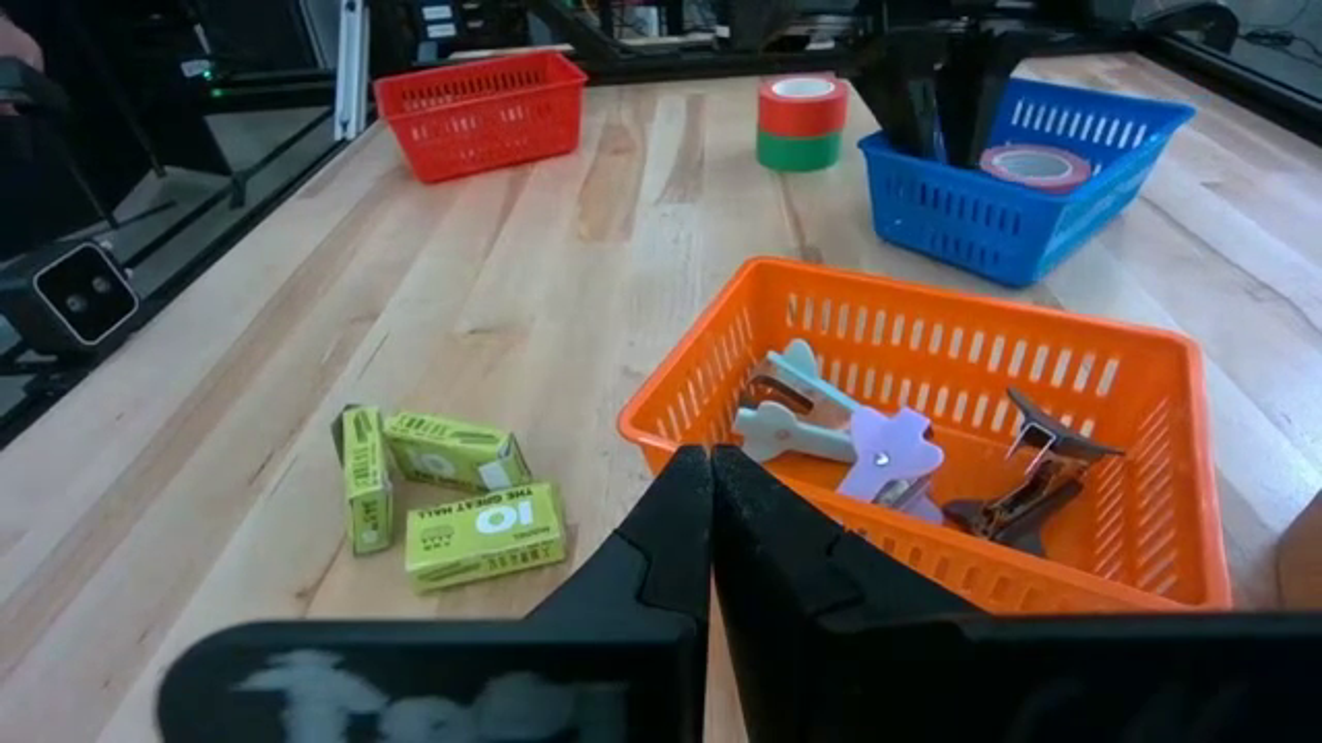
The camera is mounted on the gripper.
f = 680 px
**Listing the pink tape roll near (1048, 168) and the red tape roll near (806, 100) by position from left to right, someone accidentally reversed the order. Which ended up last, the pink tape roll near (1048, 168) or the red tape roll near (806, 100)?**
the red tape roll

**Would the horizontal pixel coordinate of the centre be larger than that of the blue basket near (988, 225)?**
no

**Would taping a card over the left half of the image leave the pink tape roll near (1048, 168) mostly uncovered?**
yes

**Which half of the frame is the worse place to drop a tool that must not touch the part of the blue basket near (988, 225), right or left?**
right

